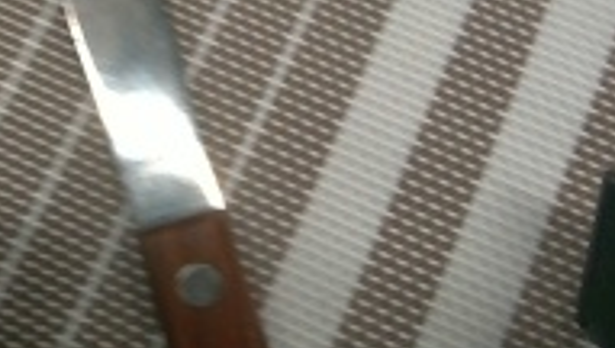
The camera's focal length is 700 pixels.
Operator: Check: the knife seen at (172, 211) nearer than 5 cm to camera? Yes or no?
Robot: No.
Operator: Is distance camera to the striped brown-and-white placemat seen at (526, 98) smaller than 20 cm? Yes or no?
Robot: Yes.
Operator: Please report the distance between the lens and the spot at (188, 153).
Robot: 10.6 cm.
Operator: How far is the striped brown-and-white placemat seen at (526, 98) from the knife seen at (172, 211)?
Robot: 5.8 cm.
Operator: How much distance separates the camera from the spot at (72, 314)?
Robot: 10.1 cm.
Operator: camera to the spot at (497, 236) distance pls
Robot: 11.0 cm.
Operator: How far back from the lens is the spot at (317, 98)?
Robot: 11.1 cm.
